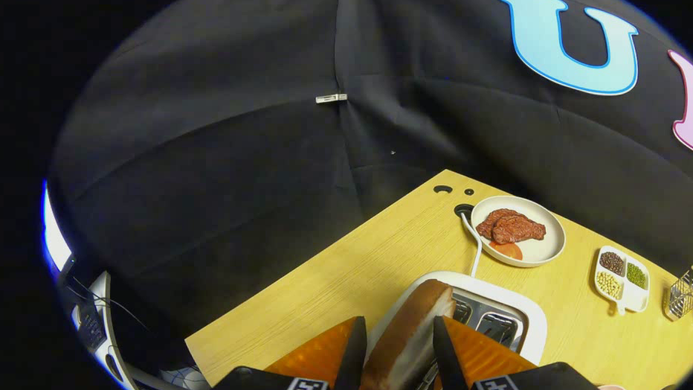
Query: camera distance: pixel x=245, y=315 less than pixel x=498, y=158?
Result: Yes.
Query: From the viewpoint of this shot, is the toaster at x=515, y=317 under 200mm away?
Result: Yes.
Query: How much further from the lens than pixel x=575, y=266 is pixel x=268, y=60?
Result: 248mm.
